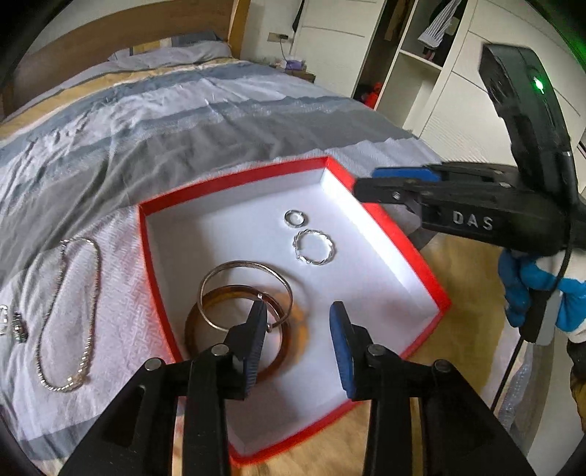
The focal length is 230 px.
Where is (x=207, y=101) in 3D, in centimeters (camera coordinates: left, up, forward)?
(20.4, 33.5, 39.9)

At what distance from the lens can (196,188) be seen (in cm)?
18.0

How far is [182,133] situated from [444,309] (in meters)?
0.41

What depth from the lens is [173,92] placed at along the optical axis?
1.450 ft

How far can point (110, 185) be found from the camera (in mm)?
203

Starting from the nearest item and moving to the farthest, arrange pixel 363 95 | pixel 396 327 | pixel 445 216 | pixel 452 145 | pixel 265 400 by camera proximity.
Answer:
pixel 445 216 → pixel 265 400 → pixel 396 327 → pixel 452 145 → pixel 363 95

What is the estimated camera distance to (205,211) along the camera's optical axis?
20.3 cm

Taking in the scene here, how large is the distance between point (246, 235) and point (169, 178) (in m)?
0.13

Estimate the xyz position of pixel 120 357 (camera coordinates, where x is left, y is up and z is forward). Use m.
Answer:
(0.131, -0.080, 0.114)

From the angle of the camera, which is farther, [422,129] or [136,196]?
[422,129]

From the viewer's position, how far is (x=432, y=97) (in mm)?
824

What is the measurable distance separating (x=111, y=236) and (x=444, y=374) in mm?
267

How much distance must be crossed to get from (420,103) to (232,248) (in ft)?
6.14

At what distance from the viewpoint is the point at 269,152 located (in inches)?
11.35

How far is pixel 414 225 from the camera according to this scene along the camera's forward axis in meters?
0.27

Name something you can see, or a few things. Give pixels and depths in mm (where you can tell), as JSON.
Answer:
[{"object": "amber bangle", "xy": [283, 342]}, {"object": "silver bangle", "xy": [234, 268]}, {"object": "red box", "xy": [400, 234], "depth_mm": 197}]

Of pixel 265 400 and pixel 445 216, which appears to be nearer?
pixel 445 216

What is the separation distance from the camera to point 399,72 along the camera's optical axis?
1006 millimetres
